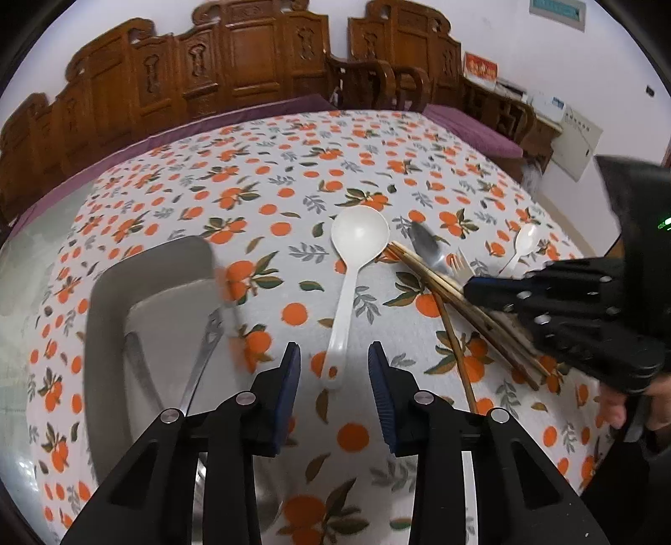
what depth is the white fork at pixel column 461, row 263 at 250 millimeters
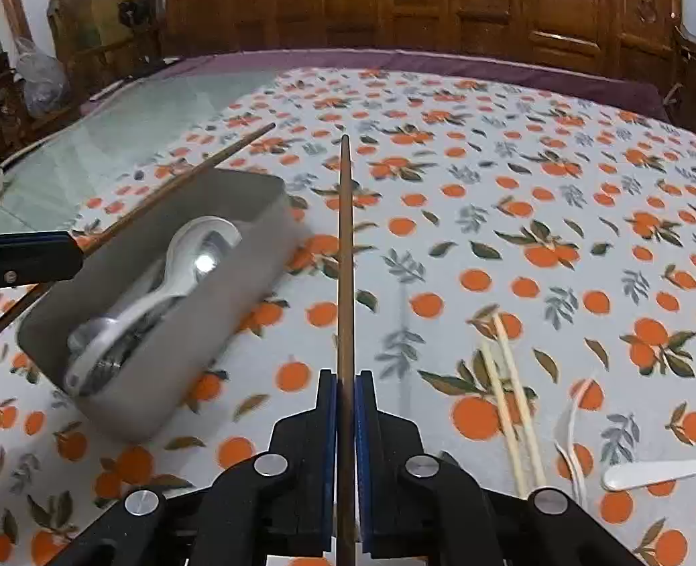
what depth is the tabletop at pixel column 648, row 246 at 275 millimeters
